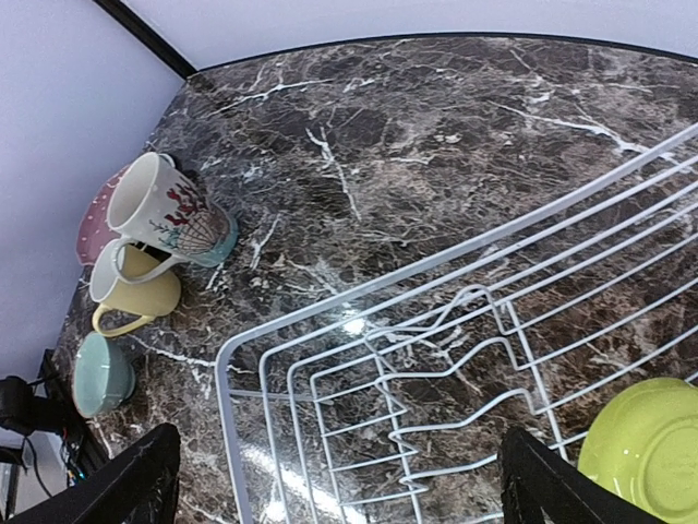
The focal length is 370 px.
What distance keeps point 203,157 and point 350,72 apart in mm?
265

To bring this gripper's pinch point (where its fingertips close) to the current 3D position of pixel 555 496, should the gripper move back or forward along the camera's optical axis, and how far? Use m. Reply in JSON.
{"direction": "back", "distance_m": 0.031}

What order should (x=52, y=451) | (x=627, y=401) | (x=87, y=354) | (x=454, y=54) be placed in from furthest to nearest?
(x=52, y=451), (x=87, y=354), (x=454, y=54), (x=627, y=401)

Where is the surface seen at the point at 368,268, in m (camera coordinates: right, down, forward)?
(0.027, 0.004, 0.342)

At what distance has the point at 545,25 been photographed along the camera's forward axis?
34.5cm

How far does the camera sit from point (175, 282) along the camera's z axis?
0.446 meters

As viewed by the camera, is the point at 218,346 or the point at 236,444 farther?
the point at 218,346

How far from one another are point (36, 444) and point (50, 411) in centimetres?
22.2

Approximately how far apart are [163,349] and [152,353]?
0.082 ft

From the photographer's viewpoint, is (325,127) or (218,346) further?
(325,127)

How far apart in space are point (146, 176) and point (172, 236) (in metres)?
0.082

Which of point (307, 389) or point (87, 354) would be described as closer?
point (307, 389)

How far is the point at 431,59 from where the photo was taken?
0.403 m

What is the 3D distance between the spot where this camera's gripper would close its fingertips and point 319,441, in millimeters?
234

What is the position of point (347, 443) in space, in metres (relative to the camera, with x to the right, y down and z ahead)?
(0.007, 0.152, 0.290)

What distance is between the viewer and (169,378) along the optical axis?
16.36 inches

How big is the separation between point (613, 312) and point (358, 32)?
50.5cm

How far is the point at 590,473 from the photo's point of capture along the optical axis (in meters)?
0.166

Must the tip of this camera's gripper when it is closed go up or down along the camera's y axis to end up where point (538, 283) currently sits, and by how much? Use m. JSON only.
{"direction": "up", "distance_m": 0.036}

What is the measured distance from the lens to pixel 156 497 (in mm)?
78

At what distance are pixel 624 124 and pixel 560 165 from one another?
8.6cm

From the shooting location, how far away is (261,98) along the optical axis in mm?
538

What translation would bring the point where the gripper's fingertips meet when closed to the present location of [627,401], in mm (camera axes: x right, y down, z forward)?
(172, 31, 73)

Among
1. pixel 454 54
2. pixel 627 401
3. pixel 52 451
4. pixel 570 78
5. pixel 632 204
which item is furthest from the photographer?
pixel 52 451

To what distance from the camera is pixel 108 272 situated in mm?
403

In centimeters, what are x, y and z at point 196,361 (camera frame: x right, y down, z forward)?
(-16.5, 11.4, 40.3)

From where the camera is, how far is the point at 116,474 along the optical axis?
6.3cm
